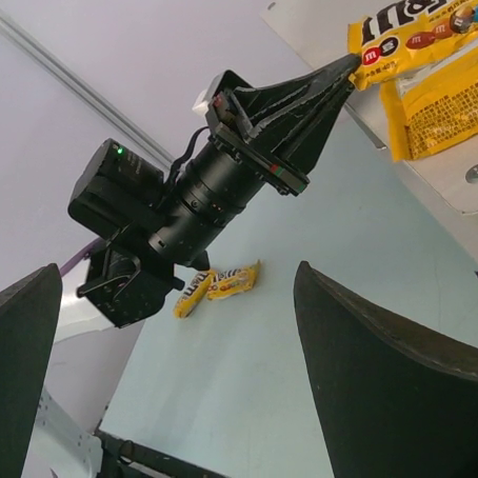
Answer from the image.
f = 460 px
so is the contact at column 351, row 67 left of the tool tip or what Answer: no
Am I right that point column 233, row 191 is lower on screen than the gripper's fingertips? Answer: No.
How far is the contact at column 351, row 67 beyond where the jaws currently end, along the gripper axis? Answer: 0.175 meters.
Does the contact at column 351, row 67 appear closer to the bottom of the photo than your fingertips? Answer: No.
